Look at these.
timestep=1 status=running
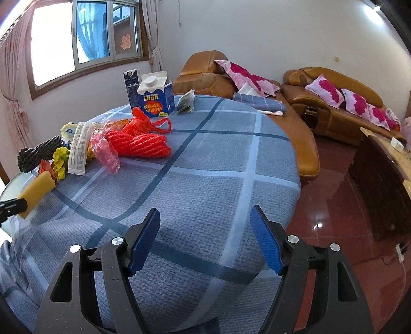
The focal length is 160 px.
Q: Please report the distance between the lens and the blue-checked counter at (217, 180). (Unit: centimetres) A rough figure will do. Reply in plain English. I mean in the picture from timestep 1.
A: Seen from the camera, the blue-checked counter at (217, 180) lies at a depth of 17 cm.
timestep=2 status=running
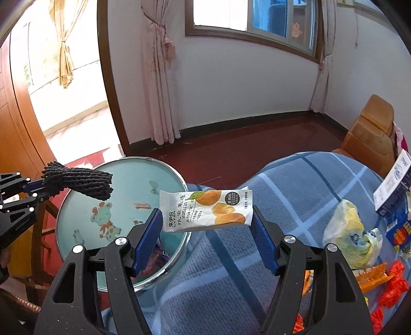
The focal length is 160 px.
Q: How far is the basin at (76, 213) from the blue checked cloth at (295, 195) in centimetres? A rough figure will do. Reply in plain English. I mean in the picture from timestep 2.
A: Taking depth into account, the basin at (76, 213) and the blue checked cloth at (295, 195) are 35 cm apart.
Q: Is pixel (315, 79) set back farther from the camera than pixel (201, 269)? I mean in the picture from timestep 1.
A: Yes.
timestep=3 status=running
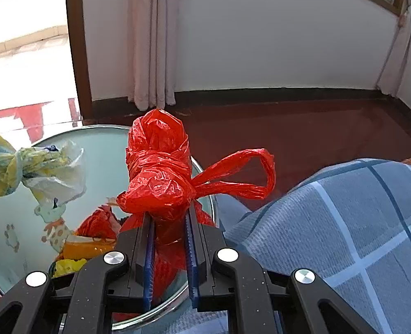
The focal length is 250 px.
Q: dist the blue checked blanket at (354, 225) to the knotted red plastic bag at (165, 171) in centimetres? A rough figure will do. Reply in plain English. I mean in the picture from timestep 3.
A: A straight line from the blue checked blanket at (354, 225) to the knotted red plastic bag at (165, 171) would be 20 cm long.
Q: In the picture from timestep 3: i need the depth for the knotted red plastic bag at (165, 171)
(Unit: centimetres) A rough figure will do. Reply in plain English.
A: From the lens, the knotted red plastic bag at (165, 171) is about 12 cm away.
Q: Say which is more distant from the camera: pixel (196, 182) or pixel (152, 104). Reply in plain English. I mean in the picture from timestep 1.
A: Between pixel (196, 182) and pixel (152, 104), the one lying at greater depth is pixel (152, 104).
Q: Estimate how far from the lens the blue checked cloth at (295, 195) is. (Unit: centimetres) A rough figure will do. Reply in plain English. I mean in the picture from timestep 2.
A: The depth at the blue checked cloth at (295, 195) is 19 cm.
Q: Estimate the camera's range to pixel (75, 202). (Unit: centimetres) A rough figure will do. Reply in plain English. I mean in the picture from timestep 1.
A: In camera coordinates, pixel (75, 202) has a depth of 16 cm.
